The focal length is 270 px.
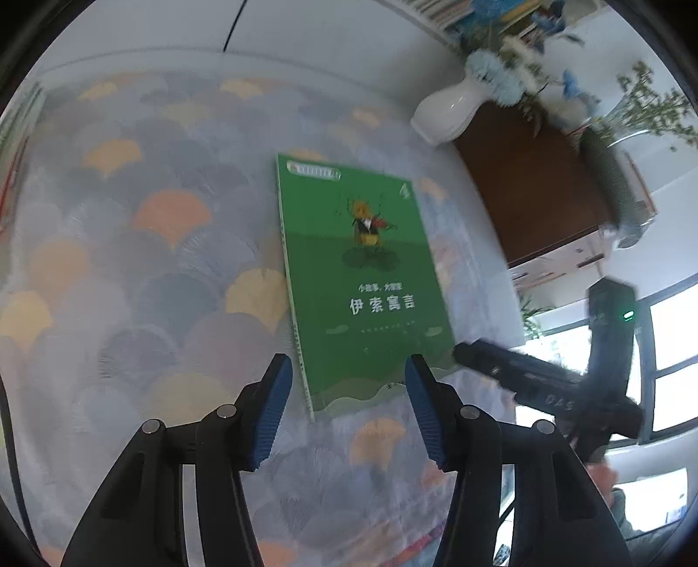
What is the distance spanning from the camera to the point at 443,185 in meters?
0.353

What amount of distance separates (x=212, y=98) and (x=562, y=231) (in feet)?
1.832

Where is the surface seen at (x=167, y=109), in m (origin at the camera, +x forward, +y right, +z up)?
(0.167, -0.168, 0.170)

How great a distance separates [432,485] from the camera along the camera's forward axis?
180mm

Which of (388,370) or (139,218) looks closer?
(139,218)

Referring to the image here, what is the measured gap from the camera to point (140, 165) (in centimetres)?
14.2

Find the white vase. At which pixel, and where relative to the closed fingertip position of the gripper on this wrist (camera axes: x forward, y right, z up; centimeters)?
[449,114], offset (24.4, 18.4, 34.7)

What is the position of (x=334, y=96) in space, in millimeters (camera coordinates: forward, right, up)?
(307, -16, 273)

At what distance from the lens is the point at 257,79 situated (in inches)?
9.60

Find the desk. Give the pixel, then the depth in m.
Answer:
[130,261], 0.126 m

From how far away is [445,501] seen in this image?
0.179m

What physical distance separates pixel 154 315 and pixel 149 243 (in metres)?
0.048

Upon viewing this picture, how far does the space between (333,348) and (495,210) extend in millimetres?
471

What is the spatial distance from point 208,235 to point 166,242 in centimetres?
3.0

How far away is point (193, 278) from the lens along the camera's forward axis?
14.6 cm

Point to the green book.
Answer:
[361,279]

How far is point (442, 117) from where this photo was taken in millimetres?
386

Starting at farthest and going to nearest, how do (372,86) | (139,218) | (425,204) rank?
(372,86)
(425,204)
(139,218)

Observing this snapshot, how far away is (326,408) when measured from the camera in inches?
6.39

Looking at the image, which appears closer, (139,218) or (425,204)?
(139,218)
